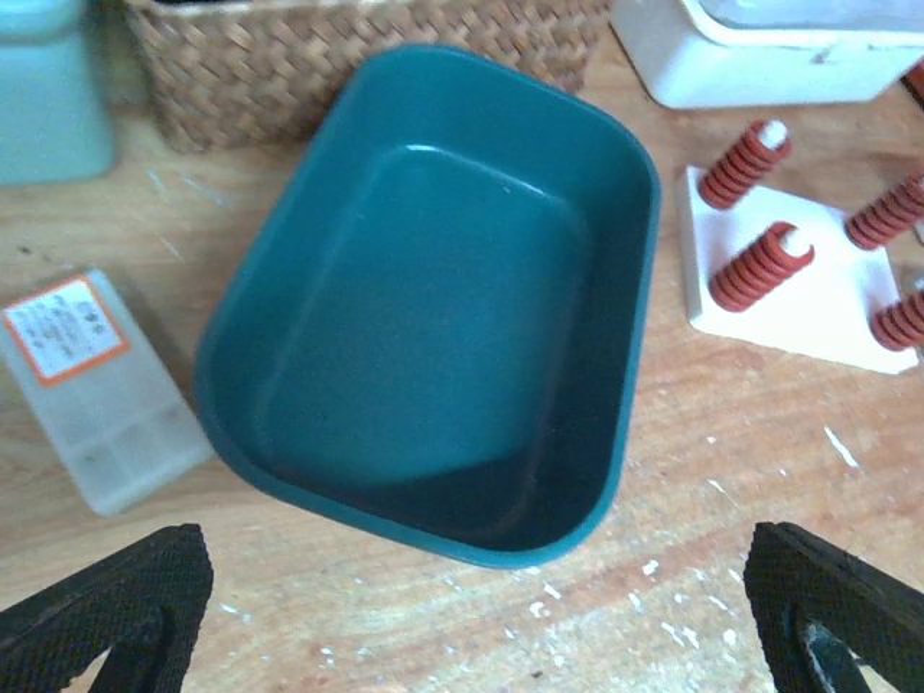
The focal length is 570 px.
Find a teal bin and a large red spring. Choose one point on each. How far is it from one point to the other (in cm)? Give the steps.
Teal bin: pixel (419, 354), depth ≈ 28.5 cm
Large red spring: pixel (765, 145), depth ≈ 33.2 cm
Offset across the image ≈ 23.7 cm
Depth offset = 33.2 − 28.5 = 4.7 cm
Straight-line distance = √(offset across the image² + depth offset²) = √(23.7² + 4.7²) = 24.2 cm
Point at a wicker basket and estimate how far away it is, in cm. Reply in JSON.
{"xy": [246, 72], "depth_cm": 26.5}
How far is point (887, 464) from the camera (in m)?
0.340
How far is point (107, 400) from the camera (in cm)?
22.5
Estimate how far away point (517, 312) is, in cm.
31.1
